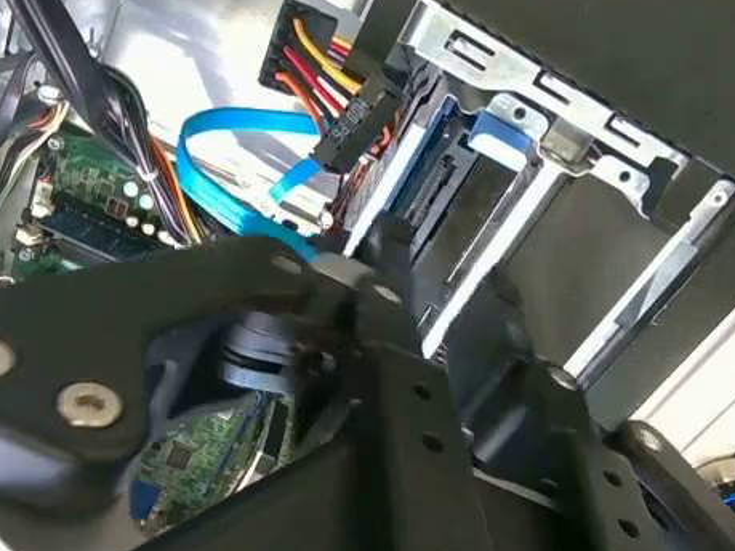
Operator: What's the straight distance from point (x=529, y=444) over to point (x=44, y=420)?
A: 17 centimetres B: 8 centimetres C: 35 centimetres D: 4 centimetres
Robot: B
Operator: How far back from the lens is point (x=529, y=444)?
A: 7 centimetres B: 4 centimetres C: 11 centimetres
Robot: C
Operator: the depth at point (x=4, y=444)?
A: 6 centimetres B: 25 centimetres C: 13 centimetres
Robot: A
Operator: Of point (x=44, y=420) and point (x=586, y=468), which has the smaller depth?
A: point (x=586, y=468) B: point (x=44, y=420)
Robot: B
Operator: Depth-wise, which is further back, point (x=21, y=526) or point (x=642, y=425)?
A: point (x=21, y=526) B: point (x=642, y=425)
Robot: B
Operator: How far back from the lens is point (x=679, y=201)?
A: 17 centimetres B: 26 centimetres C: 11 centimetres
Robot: A
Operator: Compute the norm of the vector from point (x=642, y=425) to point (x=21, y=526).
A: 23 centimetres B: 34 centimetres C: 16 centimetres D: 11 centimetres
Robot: D
